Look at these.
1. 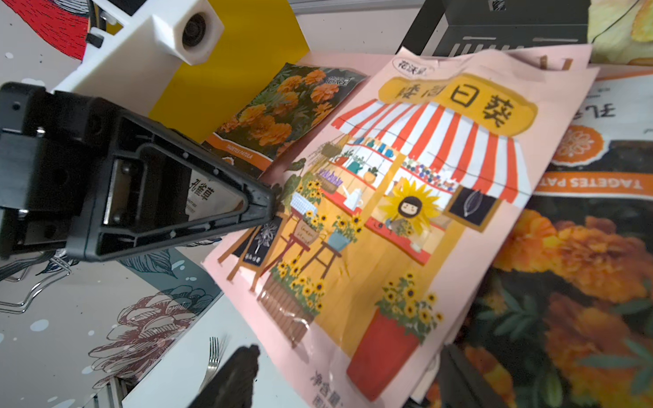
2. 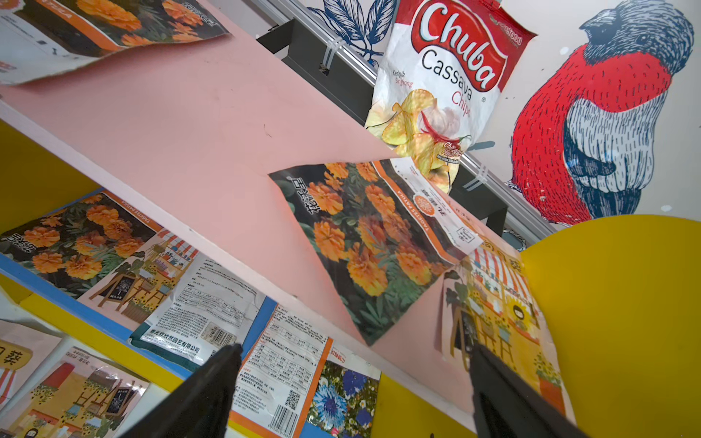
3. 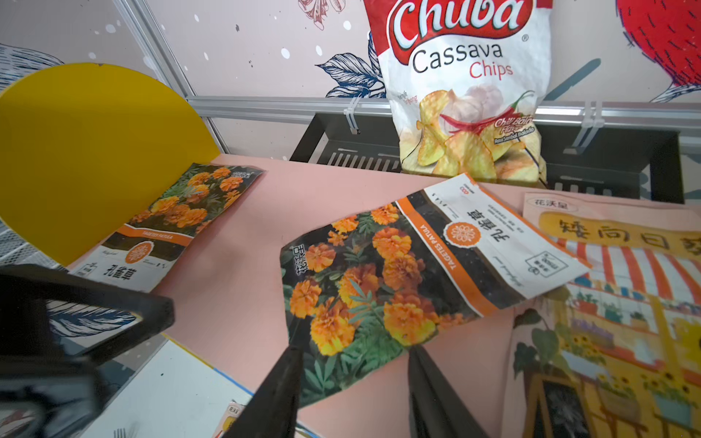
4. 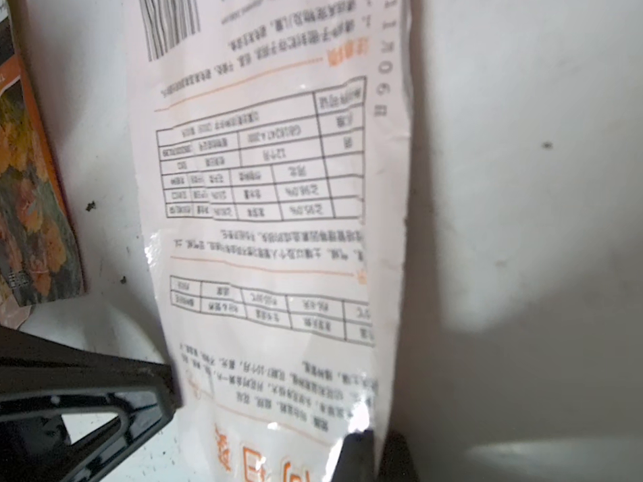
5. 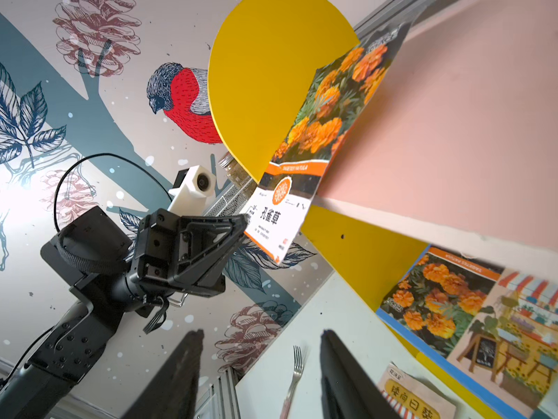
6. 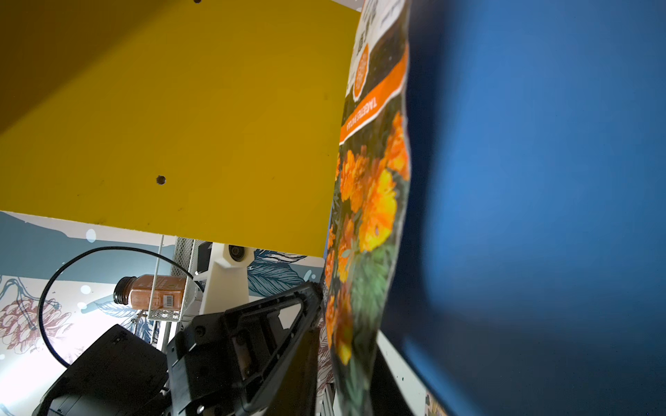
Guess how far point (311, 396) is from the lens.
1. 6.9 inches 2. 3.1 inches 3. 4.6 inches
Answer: 2
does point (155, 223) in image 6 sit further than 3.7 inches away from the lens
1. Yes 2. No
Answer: 1
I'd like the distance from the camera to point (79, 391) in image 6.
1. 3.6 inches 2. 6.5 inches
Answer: 2
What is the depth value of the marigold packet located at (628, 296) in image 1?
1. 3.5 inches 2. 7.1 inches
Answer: 1
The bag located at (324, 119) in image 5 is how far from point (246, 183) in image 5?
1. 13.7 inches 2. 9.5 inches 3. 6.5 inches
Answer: 1
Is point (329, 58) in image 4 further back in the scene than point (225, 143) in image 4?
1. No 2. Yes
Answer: 1
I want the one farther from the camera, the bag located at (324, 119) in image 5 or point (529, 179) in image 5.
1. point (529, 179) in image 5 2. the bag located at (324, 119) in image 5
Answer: 2
